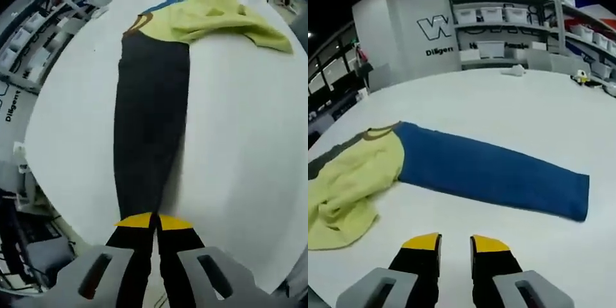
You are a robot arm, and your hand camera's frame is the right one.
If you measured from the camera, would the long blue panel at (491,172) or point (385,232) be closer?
point (385,232)

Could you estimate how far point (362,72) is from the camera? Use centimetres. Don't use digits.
one hundred ninety-two centimetres

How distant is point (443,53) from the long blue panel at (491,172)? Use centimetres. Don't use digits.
two hundred sixty-four centimetres

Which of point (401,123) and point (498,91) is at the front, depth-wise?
point (401,123)

